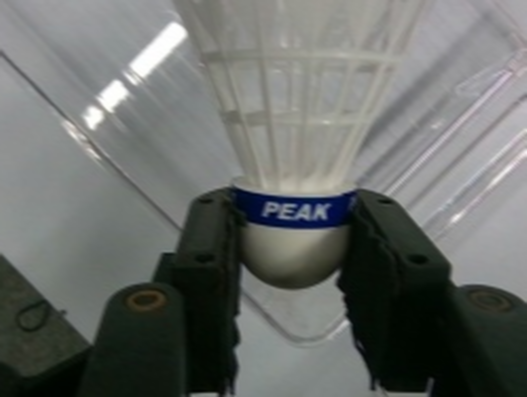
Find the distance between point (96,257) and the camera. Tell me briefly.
I'd estimate 20.1 cm.
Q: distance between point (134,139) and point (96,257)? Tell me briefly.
5.5 cm or so.
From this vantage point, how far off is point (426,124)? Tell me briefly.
Somewhere near 20.5 cm.
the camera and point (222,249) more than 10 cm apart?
no
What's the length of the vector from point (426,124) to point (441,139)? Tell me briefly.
roughly 0.9 cm
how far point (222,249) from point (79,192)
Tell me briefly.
Roughly 14.1 cm.
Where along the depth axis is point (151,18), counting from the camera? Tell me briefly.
I'd say 20.0 cm.
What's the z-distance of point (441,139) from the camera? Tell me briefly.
Estimated at 20.5 cm.
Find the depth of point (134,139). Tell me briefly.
Depth: 20.1 cm.
